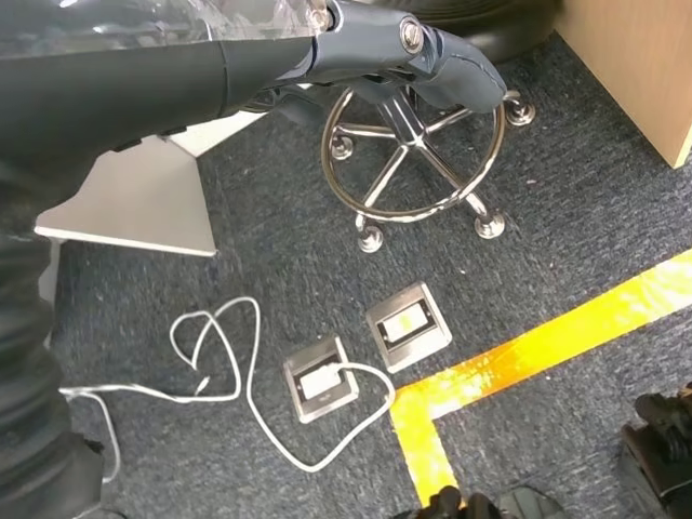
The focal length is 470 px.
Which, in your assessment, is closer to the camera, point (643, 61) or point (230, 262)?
point (643, 61)

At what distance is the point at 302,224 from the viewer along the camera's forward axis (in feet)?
2.948

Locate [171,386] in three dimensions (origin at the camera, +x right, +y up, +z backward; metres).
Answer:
(-0.324, -0.238, -0.904)

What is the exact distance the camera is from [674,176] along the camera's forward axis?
0.634m

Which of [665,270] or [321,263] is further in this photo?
[321,263]

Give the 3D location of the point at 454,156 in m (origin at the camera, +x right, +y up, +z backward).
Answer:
(0.194, 0.184, -0.816)

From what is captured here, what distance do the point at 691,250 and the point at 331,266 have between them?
554 mm

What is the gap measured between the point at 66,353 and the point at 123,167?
0.464 meters

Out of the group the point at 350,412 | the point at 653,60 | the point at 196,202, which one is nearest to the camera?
the point at 653,60

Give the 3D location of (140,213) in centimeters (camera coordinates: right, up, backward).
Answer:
(-35.1, 7.9, -83.0)

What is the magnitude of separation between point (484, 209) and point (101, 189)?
24.02 inches

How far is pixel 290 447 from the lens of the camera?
2.505 ft

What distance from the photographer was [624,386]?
58.5 centimetres

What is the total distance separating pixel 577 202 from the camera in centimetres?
68.6

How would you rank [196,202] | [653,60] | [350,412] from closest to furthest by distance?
1. [653,60]
2. [350,412]
3. [196,202]

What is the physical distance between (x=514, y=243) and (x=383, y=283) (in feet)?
0.728

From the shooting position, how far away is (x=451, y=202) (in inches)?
26.75

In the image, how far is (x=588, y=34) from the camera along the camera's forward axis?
69.4 cm

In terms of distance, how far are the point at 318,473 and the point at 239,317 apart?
314mm

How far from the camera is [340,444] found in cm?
72.8

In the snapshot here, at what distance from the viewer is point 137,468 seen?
878 millimetres

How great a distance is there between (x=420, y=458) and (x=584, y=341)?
28.8cm

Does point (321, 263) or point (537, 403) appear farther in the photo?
point (321, 263)
